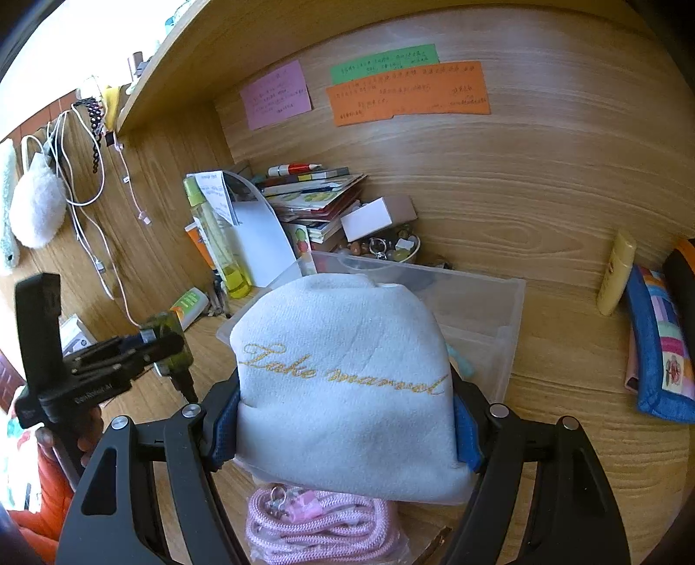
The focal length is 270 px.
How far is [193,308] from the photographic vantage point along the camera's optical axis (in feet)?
1.34

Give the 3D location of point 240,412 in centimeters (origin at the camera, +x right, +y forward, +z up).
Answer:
(-3.6, 8.3, -4.3)

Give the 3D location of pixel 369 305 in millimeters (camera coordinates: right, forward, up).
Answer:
(10, 98, -6)

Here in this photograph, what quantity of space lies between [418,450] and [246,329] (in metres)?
0.07

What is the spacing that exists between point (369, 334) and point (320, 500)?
0.15m

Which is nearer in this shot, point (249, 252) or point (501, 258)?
point (501, 258)

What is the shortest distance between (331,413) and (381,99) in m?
0.34

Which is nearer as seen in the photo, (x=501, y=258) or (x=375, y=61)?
(x=375, y=61)

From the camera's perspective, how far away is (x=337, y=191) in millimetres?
314

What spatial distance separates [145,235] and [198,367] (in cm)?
24.6

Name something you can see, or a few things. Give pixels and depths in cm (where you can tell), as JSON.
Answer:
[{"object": "yellow tube", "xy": [615, 272]}, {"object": "pink cord", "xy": [322, 526]}, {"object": "patchwork pouch", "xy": [660, 348]}, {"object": "clear plastic bin", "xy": [491, 313]}, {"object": "white cloth pouch", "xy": [343, 383], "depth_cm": 8.5}]

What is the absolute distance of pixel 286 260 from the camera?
363mm

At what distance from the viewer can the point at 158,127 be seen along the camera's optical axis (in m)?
0.33

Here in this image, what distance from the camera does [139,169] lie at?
1.059ft

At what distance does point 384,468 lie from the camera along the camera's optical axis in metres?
0.07

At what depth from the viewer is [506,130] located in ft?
0.70

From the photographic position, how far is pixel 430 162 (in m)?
0.29
